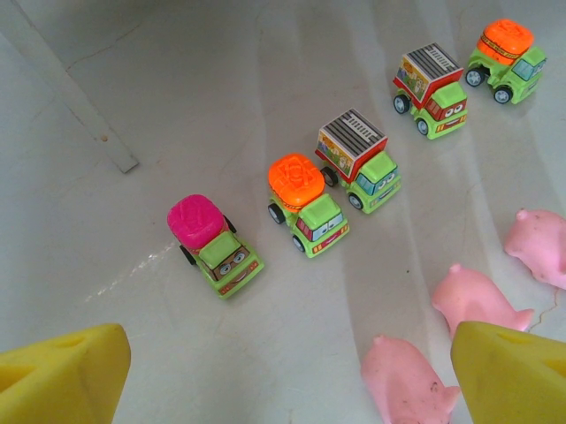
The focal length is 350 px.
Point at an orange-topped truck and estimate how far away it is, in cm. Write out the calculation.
Pixel: (315, 218)
Opposite edges: (275, 163), (330, 245)
Span in the image = sqrt((330 - 275)^2 + (245 - 163)^2) = 99 px
Physical span: about 5.4 cm
Distance from the camera = focal length * physical span / span in the image = 350 * 5.4 / 99 = 19.1 cm
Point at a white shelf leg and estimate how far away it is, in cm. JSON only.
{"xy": [19, 30], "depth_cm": 14.0}
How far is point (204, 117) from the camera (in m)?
0.25
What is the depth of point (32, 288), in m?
0.20
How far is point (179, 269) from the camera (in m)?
0.20
